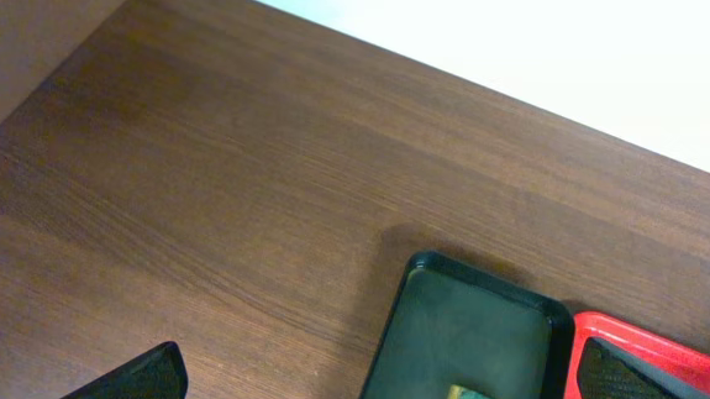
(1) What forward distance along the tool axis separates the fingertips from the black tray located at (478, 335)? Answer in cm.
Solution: Approximately 26.7 centimeters.
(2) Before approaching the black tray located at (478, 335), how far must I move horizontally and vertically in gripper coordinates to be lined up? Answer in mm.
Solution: 100 millimeters right / 232 millimeters down.
